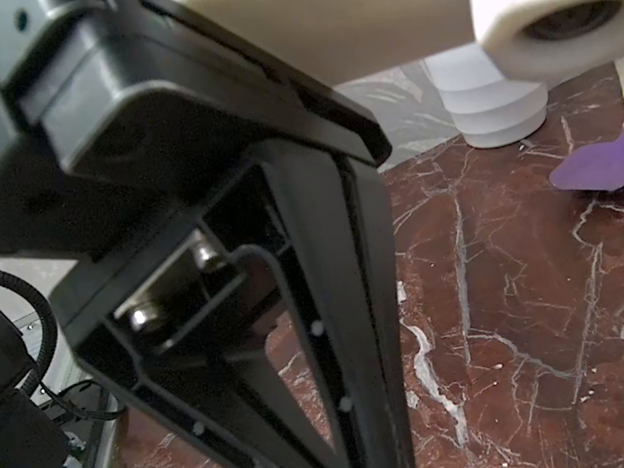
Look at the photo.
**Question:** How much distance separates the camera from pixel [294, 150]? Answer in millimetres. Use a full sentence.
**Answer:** From the lens, pixel [294, 150] is about 111 millimetres away.

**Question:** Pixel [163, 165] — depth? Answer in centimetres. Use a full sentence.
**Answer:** The distance from the camera to pixel [163, 165] is 10.2 centimetres.

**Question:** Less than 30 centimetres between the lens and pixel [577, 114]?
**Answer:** No.

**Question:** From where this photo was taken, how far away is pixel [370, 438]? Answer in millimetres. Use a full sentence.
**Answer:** From where the picture was taken, pixel [370, 438] is about 106 millimetres away.

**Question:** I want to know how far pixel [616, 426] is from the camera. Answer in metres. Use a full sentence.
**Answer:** Pixel [616, 426] has a depth from the camera of 0.256 metres.

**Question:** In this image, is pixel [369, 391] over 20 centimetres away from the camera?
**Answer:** No.

